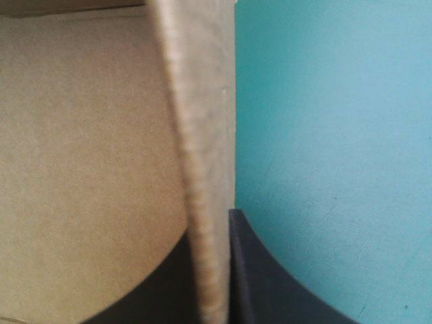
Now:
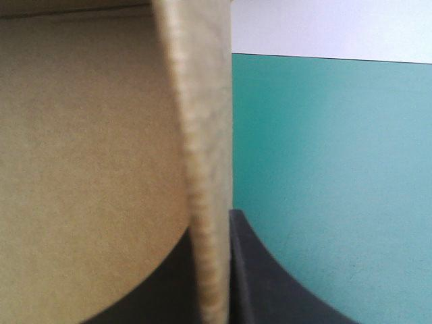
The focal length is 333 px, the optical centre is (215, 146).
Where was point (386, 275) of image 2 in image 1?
[368, 209]
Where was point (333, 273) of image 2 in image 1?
[312, 205]
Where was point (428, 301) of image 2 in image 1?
[409, 236]
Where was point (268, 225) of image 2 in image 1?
[249, 155]
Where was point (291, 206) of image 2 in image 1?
[274, 136]
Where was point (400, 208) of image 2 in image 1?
[392, 140]
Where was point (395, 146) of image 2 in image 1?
[395, 72]
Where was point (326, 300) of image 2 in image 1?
[303, 232]
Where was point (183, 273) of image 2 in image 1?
on the gripper
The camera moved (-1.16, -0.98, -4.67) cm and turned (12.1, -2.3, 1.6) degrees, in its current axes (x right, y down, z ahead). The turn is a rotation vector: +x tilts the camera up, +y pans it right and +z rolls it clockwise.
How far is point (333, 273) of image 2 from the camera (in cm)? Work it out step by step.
Match in image 1: (312, 205)
Lens distortion: small
Corrected for the turn = (312, 205) rotated by (-12.1, 2.3, -1.6) degrees = (336, 280)
Parallax in y = 280 - 273 = 7 px, too small to triangulate
Depth by eye ≈ 38.5 cm
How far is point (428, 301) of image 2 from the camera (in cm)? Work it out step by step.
Match in image 1: (409, 236)
Lens distortion: small
Corrected for the turn = (409, 236) rotated by (-12.1, 2.3, -1.6) degrees = (449, 314)
Parallax in x = 449 - 428 = 21 px
Pixels from centre = 449 - 215 = 234 px
Depth = (focal length * move right - pixels from centre * move ahead) / parallax = (333 * (-1.16) - 234 * (-4.67)) / 21 = (-386.28 - (-1092.78)) / 21 = 706.5 / 21 = 33.6 cm
